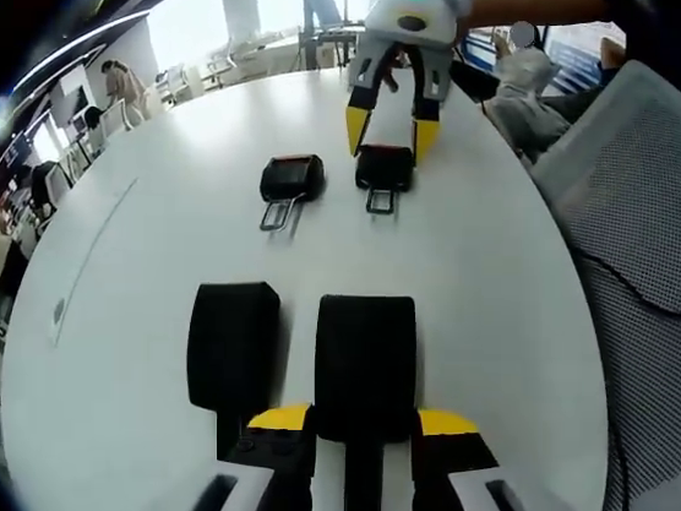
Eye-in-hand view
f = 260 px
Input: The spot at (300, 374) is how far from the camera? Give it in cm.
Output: 14.2
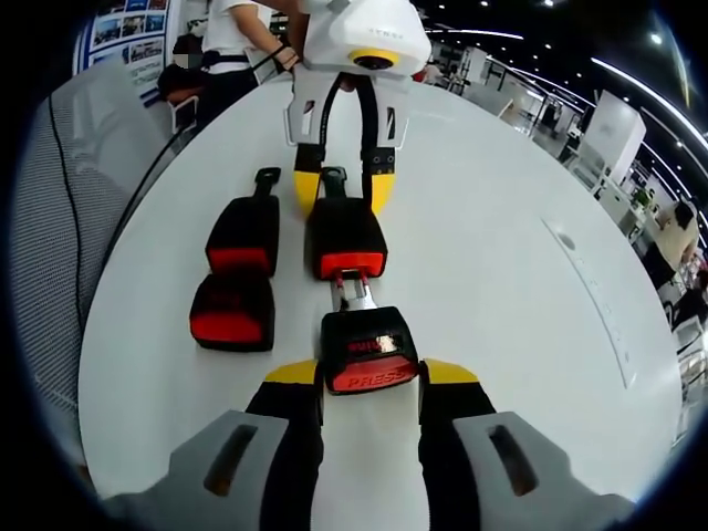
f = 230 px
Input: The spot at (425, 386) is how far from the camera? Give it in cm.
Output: 8.5
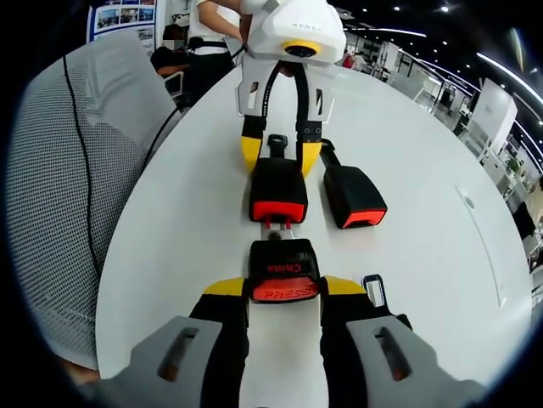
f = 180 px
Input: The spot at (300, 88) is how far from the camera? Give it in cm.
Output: 15.9
